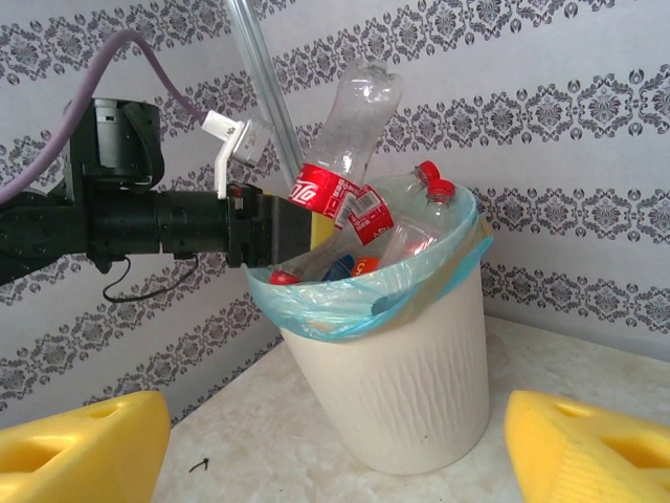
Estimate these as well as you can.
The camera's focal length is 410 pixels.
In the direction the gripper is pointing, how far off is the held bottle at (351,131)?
In the pointing direction, the distance still to close between the jaws and the held bottle at (351,131) is 346 mm.
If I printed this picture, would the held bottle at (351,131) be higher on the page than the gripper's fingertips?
Yes.
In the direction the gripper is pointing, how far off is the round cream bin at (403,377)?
In the pointing direction, the distance still to close between the jaws and the round cream bin at (403,377) is 259 mm.
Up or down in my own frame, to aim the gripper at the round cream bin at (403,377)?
For pointing at the round cream bin at (403,377), the required vertical shift in gripper coordinates is down.
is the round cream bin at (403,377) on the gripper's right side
Yes.
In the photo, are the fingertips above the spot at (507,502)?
Yes.
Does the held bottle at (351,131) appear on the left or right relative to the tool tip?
Horizontally, the held bottle at (351,131) is offset from the gripper to the right.
